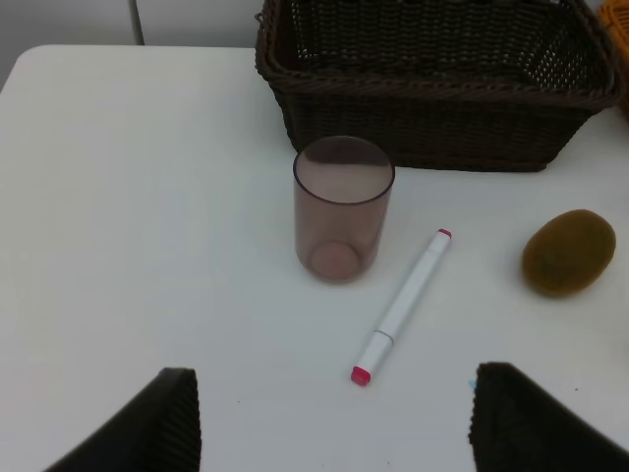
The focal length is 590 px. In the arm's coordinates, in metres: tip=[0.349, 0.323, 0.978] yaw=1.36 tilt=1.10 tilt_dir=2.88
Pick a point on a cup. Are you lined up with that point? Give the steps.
Cup: at (341, 208)
Where the gripper would land if lowered vertically: below the picture
Gap right in the picture: about 0.030 m
Gap up in the picture: about 0.213 m
Picture right, in the arm's axes = (cos(yaw), sin(yaw)) = (cos(1.36), sin(1.36)) = (0.209, 0.978)
Picture up, in the arm's axes = (-sin(yaw), cos(yaw)) = (-0.978, 0.209)
Move = gap right * picture right + gap up * picture up = 0.030 * (0.209, 0.978) + 0.213 * (-0.978, 0.209) = (-0.202, 0.074) m
Target = tip + move = (0.349, 0.323) + (-0.202, 0.074) = (0.147, 0.397) m
Length of the move = sqrt((-0.202)^2 + 0.074^2) = 0.215 m
Lined up (within 0.02 m)? 0.215 >= 0.02, so no
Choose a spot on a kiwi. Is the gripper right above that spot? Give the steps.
Kiwi: at (569, 252)
Where the gripper would land if lowered vertically: below the picture
Gap right in the picture: about 0.212 m
Gap up in the picture: about 0.228 m
Picture right, in the arm's axes = (cos(yaw), sin(yaw)) = (cos(1.36), sin(1.36)) = (0.209, 0.978)
Picture up, in the arm's axes = (-sin(yaw), cos(yaw)) = (-0.978, 0.209)
Move = gap right * picture right + gap up * picture up = 0.212 * (0.209, 0.978) + 0.228 * (-0.978, 0.209) = (-0.179, 0.255) m
Target = tip + move = (0.349, 0.323) + (-0.179, 0.255) = (0.170, 0.578) m
Length of the move = sqrt((-0.179)^2 + 0.255^2) = 0.312 m
Lined up (within 0.02 m)? 0.312 >= 0.02, so no
